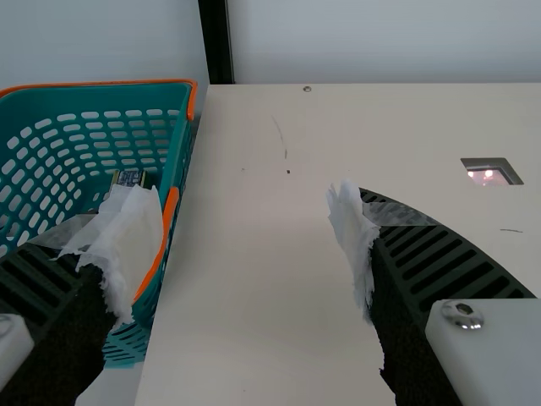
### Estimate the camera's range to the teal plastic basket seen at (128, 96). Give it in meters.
approximately 0.498 m

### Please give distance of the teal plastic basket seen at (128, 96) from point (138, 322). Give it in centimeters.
approximately 35.6 cm

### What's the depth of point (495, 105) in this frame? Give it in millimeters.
approximately 517 mm

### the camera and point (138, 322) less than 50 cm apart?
yep

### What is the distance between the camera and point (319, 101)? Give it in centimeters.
approximately 52.4 cm

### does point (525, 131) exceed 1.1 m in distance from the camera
nope

